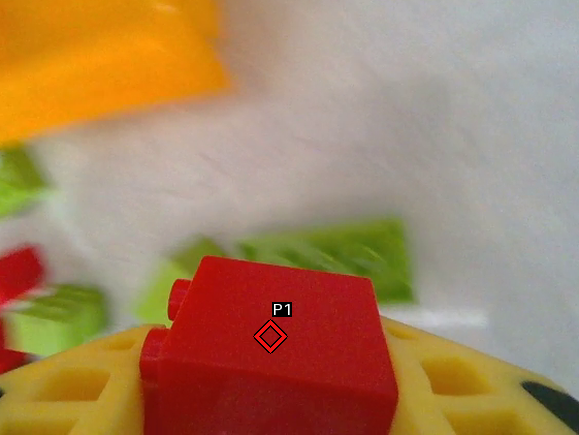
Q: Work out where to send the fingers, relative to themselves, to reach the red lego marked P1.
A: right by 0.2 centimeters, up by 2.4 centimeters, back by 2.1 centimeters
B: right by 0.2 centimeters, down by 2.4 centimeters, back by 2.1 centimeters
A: A
